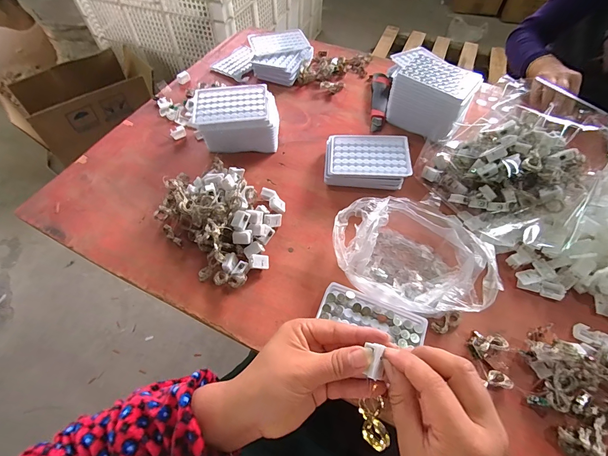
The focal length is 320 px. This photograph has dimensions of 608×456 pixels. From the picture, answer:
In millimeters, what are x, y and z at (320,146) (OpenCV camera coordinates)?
(31, -153, 597)

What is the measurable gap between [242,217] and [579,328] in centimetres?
47.0

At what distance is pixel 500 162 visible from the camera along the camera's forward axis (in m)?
0.49

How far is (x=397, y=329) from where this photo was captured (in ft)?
1.29

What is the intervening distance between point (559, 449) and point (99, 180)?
0.75m

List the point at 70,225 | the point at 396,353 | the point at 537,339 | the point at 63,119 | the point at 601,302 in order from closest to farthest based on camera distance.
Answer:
the point at 396,353 → the point at 537,339 → the point at 601,302 → the point at 70,225 → the point at 63,119

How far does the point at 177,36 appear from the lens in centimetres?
115.7

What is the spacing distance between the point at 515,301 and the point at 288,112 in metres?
0.52

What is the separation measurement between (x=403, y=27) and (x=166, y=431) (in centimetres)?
233.5

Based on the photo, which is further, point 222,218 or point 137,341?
point 137,341

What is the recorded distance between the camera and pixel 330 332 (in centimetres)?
27.8

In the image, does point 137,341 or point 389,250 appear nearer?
point 389,250

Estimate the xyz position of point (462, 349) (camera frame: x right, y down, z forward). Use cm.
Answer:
(20.0, 15.4, 40.2)

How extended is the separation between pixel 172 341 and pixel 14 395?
0.41 metres

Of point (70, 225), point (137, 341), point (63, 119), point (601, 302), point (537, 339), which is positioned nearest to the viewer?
point (537, 339)

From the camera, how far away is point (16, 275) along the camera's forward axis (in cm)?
101.2

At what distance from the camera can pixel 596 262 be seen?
43.8 cm

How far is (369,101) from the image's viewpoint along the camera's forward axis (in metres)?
0.67

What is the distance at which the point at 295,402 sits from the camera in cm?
25.0

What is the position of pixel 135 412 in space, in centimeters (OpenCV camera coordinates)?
(-14.6, 16.0, 27.3)

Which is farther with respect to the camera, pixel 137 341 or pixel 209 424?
pixel 137 341

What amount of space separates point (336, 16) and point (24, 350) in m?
2.65

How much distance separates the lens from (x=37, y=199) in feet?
1.70
